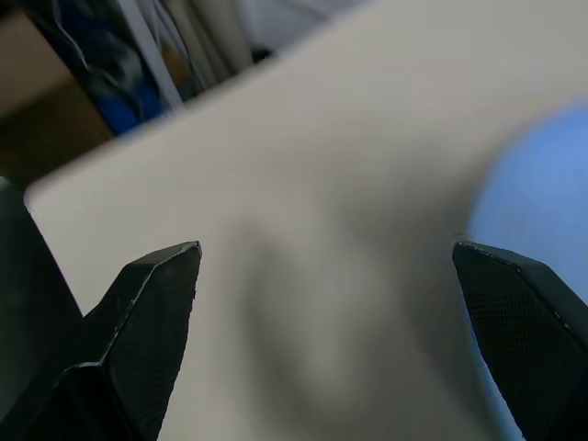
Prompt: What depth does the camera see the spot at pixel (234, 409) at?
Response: 4.4 in

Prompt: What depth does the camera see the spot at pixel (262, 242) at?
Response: 5.9 in

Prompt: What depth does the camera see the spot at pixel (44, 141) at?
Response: 32.5 in

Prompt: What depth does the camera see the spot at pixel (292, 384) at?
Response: 4.7 in

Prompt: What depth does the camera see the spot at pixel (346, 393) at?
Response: 4.5 in

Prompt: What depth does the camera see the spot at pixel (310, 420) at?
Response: 4.4 in

